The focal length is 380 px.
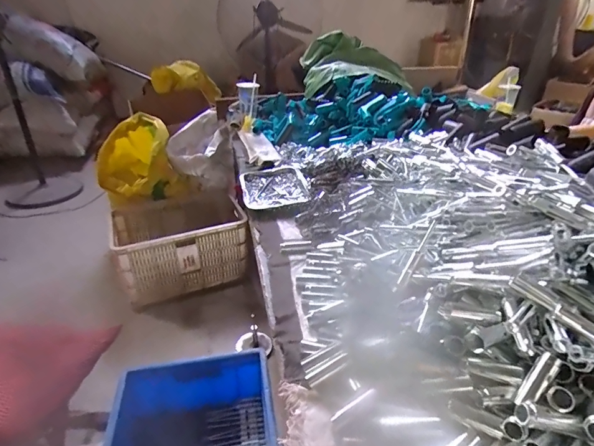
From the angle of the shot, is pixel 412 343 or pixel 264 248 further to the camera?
pixel 264 248

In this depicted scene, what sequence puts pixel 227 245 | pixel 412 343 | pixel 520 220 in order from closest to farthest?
1. pixel 412 343
2. pixel 520 220
3. pixel 227 245

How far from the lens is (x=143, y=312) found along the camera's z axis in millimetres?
1645

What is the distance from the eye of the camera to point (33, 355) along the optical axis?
945 mm

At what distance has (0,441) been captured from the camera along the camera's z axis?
2.654 ft

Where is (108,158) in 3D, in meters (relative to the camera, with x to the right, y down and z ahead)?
(-0.771, -0.263, 1.531)

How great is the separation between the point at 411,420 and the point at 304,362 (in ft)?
0.551

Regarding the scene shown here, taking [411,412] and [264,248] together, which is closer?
[411,412]

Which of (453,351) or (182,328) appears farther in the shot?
(182,328)

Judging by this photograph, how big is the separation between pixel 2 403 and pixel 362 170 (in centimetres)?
103.2

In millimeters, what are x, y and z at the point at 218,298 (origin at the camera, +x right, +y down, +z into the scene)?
(-351, 337, 1672)

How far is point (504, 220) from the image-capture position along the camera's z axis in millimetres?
583

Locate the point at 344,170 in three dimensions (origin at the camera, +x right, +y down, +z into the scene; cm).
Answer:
(13.4, -14.8, 107.1)

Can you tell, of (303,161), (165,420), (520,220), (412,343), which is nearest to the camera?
(412,343)

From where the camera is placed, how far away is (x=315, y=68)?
5.969ft

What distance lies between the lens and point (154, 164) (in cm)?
166.2

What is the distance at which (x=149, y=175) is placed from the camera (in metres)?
1.678

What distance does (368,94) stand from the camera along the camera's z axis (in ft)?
4.680

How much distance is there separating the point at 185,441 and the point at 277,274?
15.46 inches

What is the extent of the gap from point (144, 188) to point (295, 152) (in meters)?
0.781

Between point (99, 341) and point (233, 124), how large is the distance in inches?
39.30

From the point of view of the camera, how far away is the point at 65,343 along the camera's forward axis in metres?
0.972

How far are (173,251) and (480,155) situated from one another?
1.140 metres
